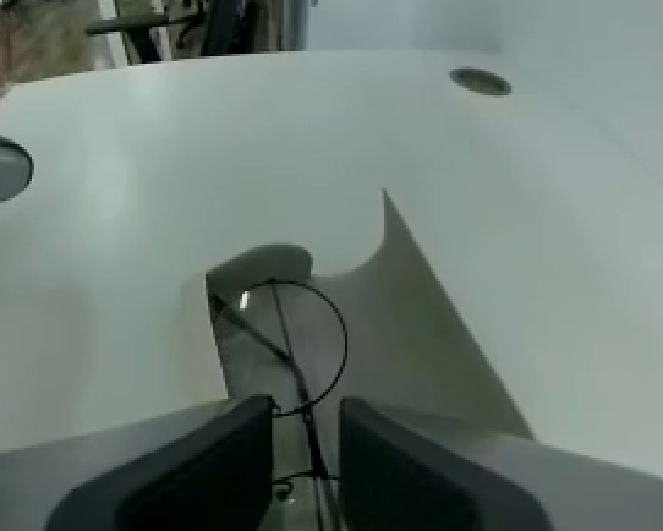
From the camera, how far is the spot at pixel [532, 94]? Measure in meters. 0.349 meters
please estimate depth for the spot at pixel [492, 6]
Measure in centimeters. 40.7 centimeters
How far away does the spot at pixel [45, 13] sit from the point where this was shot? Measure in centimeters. 286.7 centimeters
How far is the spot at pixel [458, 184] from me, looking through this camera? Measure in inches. 9.4 inches
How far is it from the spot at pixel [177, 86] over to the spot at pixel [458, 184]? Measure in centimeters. 26.4 centimeters
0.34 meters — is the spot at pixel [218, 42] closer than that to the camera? no
